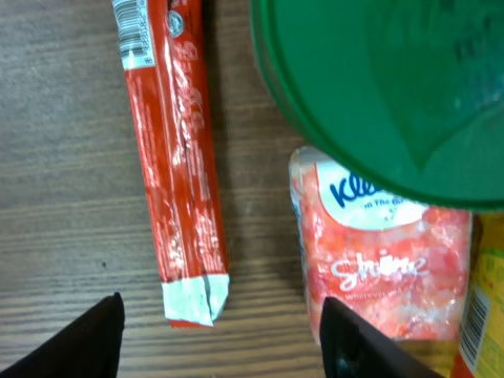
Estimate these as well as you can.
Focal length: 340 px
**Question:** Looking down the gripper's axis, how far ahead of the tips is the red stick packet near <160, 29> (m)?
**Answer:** 0.053 metres.

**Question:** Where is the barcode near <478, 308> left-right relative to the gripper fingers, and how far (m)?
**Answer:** Right: 0.091 metres.

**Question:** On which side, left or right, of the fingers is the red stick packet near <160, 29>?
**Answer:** Left.

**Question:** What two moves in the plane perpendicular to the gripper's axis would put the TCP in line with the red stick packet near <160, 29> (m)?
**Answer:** Left: 0.021 metres, up: 0.072 metres.

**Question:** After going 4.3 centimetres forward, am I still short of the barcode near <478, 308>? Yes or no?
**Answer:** No.

